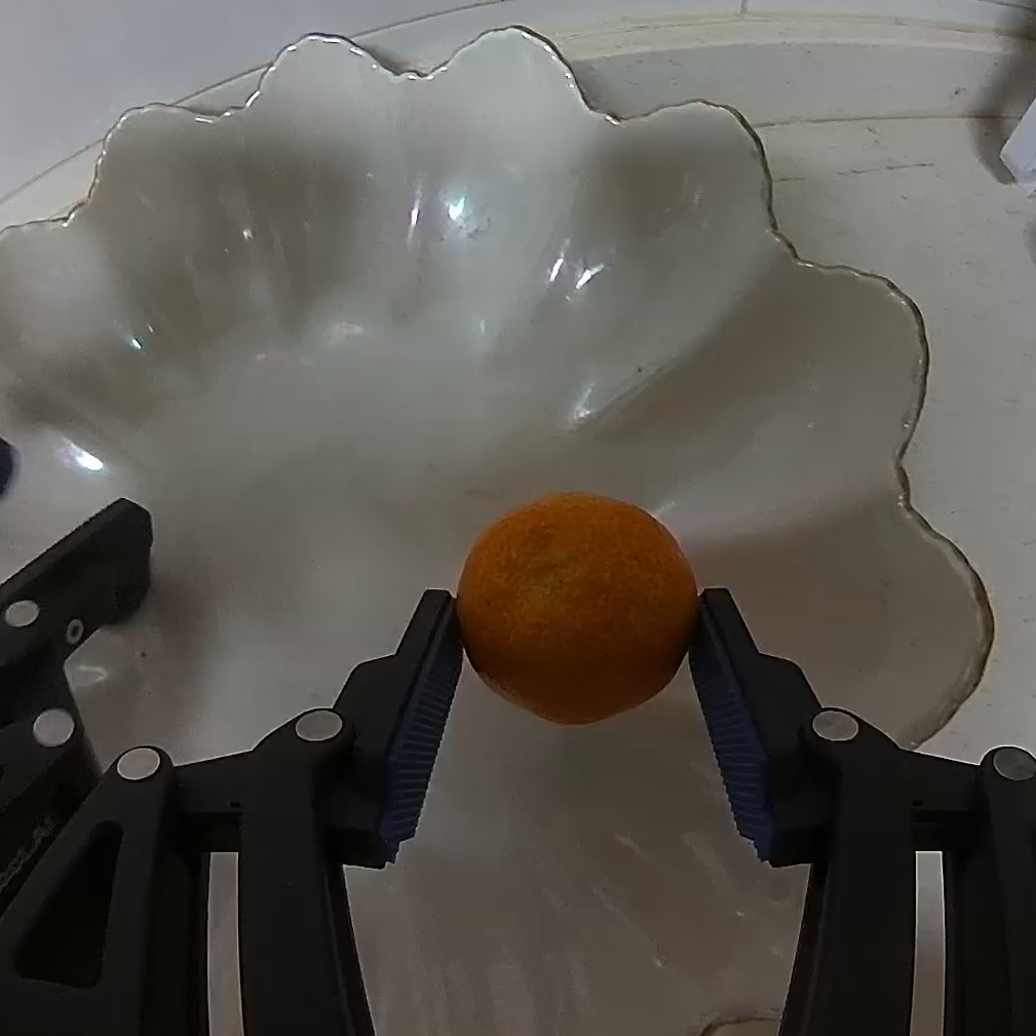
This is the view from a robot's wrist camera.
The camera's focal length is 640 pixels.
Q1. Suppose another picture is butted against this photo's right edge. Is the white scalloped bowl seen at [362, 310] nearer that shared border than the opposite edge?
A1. No.

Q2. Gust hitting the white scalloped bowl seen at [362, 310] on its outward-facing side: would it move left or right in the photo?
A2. Right.

